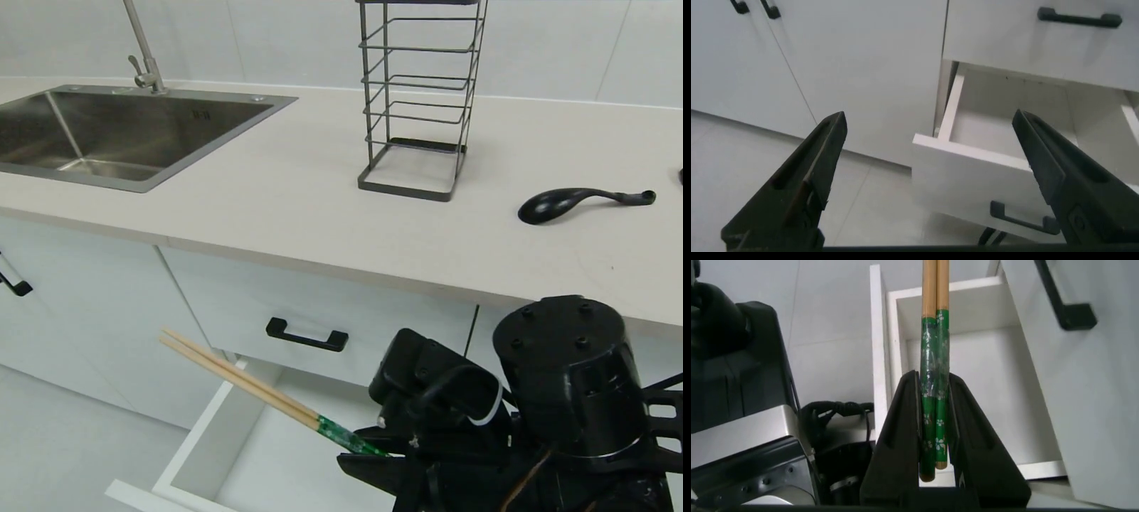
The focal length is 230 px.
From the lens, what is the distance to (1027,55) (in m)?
0.366

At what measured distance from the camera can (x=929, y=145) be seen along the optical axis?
291 millimetres

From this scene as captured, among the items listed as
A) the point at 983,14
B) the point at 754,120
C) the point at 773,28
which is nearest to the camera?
the point at 983,14

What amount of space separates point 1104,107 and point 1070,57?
0.567 feet

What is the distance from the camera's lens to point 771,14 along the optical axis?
43.0 cm

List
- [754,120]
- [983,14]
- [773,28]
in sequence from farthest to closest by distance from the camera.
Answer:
[754,120], [773,28], [983,14]

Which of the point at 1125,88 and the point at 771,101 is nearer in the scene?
the point at 1125,88

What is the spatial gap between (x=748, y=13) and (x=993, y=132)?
1.887 ft

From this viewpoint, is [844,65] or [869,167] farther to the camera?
[869,167]

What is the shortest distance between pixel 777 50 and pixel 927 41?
35.2cm

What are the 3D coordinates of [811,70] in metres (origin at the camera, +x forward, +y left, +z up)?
(0.529, 0.236, 0.138)

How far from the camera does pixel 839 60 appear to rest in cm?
48.3

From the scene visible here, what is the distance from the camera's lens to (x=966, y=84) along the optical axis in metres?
0.620

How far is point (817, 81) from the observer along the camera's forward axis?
21.65 inches

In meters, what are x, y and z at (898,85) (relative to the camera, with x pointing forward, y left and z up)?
(0.489, 0.030, 0.094)

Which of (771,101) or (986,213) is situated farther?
(771,101)

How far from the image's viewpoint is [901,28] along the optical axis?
39.2 cm

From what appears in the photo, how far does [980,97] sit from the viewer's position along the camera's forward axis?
1.938 ft

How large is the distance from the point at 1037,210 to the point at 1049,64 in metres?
0.231

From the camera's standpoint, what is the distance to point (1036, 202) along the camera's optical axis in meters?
0.311

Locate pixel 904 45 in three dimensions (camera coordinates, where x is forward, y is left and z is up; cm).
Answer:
(41.5, 1.6, 15.3)

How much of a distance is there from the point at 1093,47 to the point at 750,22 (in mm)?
632

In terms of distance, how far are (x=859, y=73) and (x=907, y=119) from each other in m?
0.156
